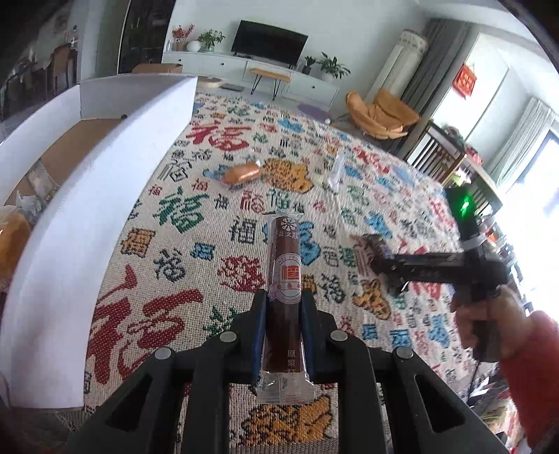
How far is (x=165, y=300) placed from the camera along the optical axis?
0.17 meters

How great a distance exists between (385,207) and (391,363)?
1.239 ft

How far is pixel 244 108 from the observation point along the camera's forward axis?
0.47 m

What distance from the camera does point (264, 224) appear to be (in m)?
0.26

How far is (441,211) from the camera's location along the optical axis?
0.52 m

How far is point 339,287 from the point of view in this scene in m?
0.24

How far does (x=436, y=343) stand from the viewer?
0.23 m

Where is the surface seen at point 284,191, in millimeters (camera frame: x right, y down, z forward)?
(3, -73, 313)

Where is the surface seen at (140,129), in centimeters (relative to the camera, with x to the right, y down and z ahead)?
(-15.1, -11.8, 16.9)

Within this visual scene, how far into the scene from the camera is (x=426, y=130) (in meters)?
1.79

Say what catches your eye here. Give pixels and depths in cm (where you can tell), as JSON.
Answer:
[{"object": "orange chair", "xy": [381, 112], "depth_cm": 183.1}, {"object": "clear wrapper", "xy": [285, 265]}, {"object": "orange wrapped snack", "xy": [241, 174], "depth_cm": 28.0}, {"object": "white cardboard box", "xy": [105, 196], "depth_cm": 13.9}, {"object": "TV stand", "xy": [252, 66], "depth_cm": 192.9}, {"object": "clear wrapped snack", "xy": [336, 171]}]

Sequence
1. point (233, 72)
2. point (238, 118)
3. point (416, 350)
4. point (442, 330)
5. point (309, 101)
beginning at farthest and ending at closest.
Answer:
point (309, 101) → point (233, 72) → point (238, 118) → point (442, 330) → point (416, 350)

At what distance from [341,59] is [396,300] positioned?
2.94m

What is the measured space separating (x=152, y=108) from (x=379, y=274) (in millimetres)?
357

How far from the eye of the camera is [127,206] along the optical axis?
0.19 m

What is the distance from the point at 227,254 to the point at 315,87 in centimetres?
273.9

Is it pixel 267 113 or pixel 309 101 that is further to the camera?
pixel 309 101

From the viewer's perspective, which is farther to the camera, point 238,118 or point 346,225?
point 238,118
